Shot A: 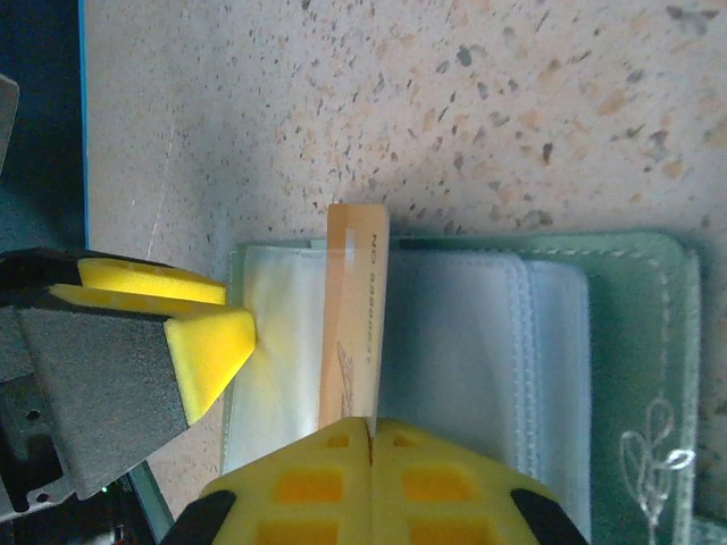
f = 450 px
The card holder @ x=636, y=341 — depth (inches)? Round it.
around 3 inches
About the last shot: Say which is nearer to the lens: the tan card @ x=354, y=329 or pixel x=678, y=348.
pixel x=678, y=348
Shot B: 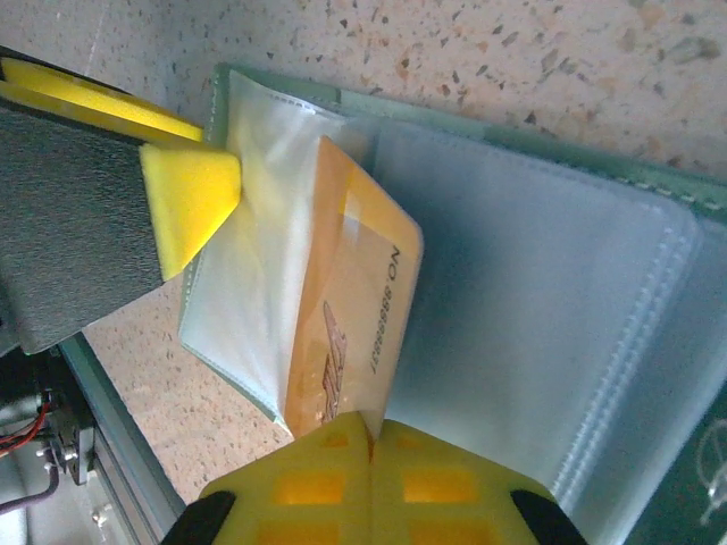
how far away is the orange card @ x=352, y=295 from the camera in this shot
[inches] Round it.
around 4 inches
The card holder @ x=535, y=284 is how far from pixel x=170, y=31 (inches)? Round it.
around 7 inches
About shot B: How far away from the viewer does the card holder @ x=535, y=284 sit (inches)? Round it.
around 3 inches
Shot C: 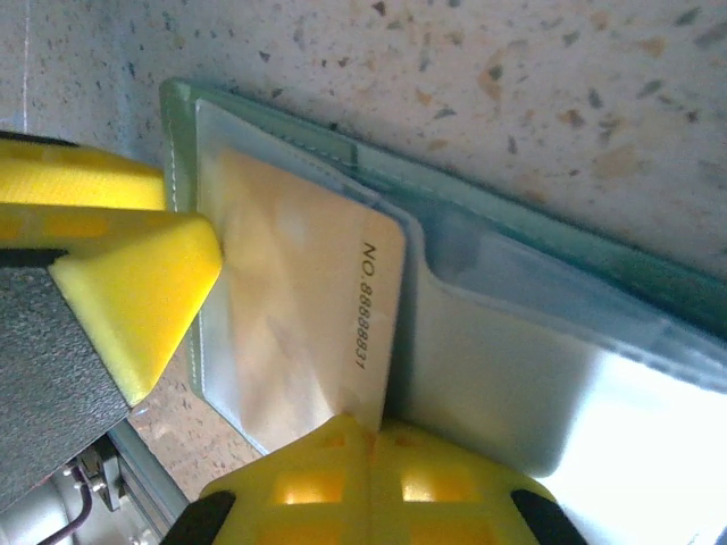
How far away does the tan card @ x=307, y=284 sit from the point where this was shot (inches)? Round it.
around 3 inches
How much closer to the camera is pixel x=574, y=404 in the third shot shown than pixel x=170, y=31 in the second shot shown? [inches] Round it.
4 inches
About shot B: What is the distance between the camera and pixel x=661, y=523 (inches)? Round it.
around 3 inches
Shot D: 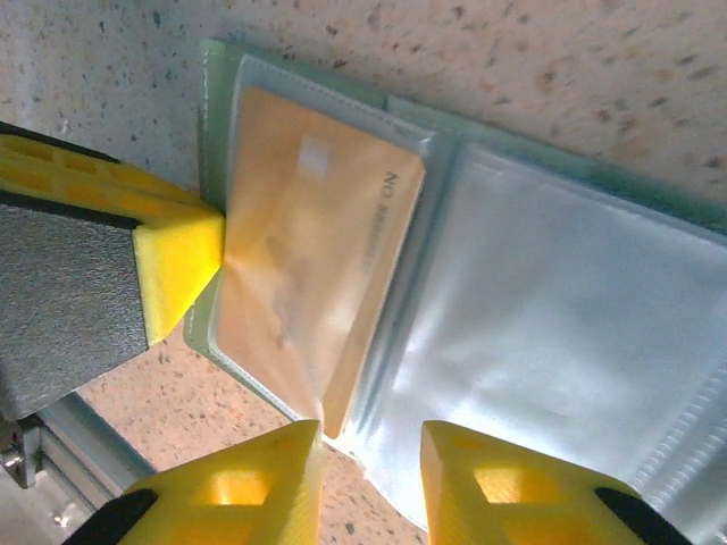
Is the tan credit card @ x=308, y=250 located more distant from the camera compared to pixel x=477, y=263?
yes
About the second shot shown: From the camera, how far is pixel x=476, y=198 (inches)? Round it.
around 3 inches
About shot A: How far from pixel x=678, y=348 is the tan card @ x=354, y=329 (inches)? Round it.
around 2 inches
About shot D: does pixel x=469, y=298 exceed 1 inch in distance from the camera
yes
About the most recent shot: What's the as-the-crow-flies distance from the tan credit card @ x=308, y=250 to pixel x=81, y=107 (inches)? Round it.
around 5 inches
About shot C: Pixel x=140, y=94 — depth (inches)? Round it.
around 5 inches
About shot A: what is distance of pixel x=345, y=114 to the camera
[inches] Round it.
around 5 inches
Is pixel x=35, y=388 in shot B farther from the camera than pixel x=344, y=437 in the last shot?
yes
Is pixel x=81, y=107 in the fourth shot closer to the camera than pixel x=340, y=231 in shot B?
no
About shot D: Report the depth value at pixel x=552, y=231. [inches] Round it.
around 3 inches
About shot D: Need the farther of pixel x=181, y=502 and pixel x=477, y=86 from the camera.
pixel x=477, y=86
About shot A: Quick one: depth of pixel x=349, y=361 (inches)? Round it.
around 4 inches
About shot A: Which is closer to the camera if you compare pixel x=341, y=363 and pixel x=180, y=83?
pixel x=341, y=363
